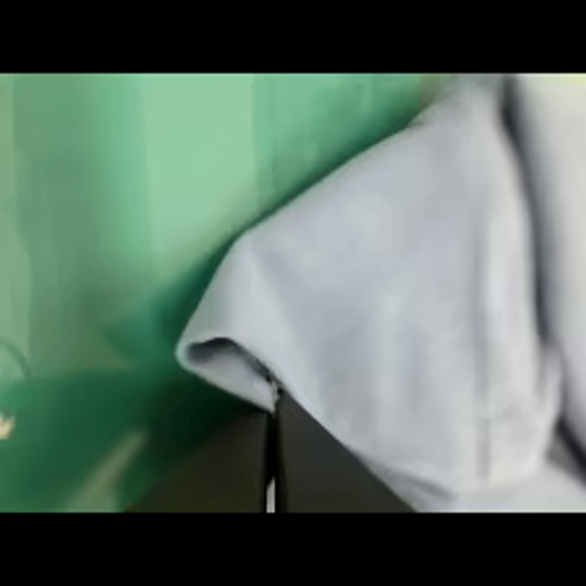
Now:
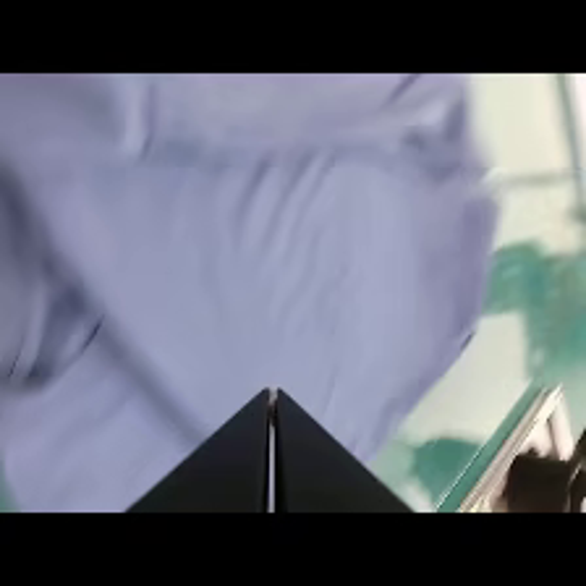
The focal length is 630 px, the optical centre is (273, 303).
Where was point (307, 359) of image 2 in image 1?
out of view
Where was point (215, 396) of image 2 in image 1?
out of view
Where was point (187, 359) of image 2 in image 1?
out of view
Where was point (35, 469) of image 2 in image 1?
out of view
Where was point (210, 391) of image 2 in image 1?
out of view
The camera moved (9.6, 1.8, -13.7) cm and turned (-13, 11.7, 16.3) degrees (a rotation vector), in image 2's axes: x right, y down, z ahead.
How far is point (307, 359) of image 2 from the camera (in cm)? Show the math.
Match in image 1: out of view, so can't triangulate
Depth ≈ 49.3 cm
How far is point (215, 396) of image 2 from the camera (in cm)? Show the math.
Match in image 1: out of view, so can't triangulate
Depth ≈ 43.2 cm
